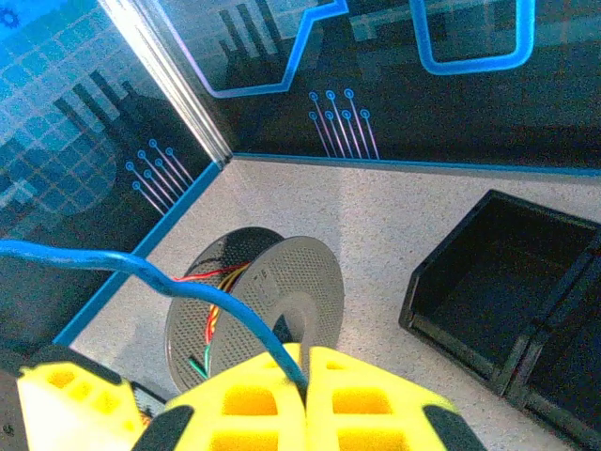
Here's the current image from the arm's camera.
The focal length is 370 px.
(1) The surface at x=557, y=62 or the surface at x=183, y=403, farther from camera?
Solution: the surface at x=557, y=62
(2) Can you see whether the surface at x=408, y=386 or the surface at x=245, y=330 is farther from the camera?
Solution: the surface at x=245, y=330
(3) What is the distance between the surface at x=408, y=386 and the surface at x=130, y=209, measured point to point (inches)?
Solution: 32.0 inches
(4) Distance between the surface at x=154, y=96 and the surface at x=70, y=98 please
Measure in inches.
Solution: 6.6 inches
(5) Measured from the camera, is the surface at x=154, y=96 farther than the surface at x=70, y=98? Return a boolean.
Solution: true
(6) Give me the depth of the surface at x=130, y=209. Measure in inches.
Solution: 30.8 inches
